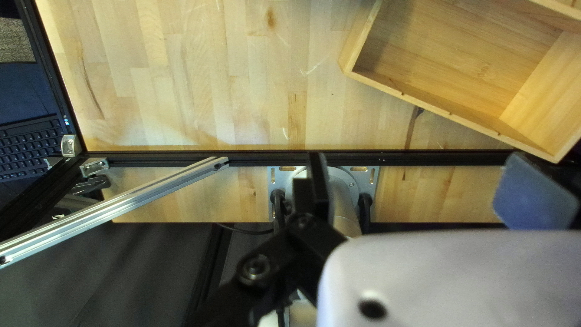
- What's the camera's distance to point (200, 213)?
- 58.7 centimeters
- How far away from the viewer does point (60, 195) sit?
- 44.3 centimeters
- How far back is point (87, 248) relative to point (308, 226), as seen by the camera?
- 88.2 centimeters
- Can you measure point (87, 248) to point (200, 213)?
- 64.1 centimeters
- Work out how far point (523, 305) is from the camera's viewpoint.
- 6.6 centimeters
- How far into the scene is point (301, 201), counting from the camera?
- 13.6 centimeters
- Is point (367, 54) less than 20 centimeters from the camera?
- no
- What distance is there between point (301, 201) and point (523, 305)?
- 8.3 centimeters
